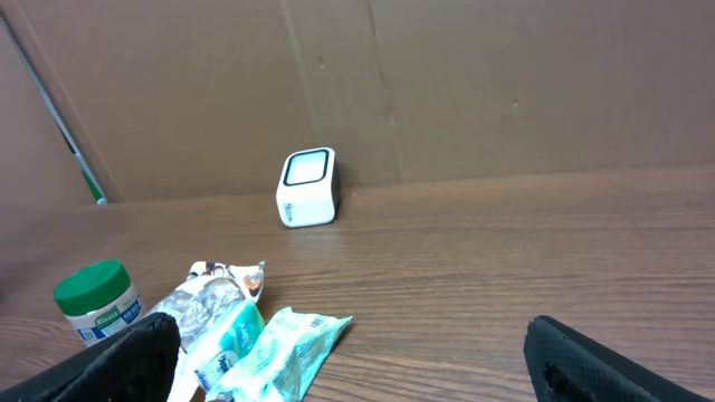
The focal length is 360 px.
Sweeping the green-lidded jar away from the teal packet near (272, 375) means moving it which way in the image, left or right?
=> Left.
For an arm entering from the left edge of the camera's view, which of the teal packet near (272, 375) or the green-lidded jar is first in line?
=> The green-lidded jar.
